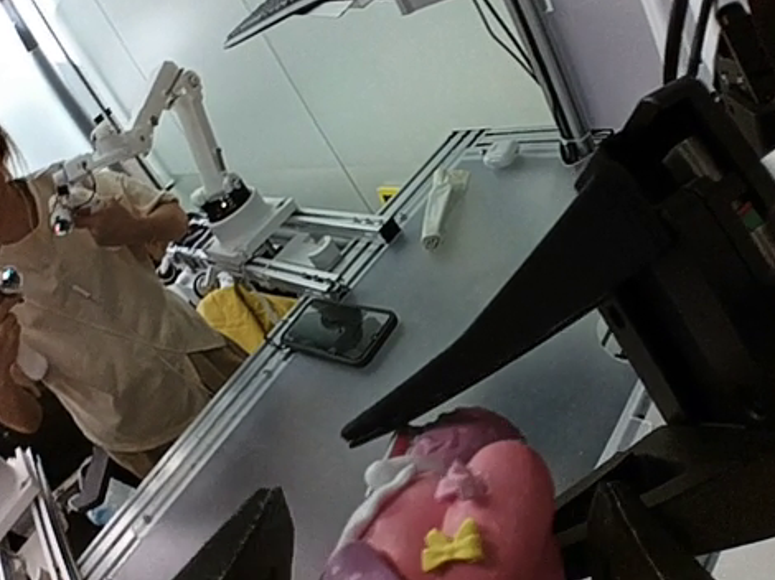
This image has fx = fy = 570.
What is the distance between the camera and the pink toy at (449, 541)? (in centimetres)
7.1 centimeters or so.
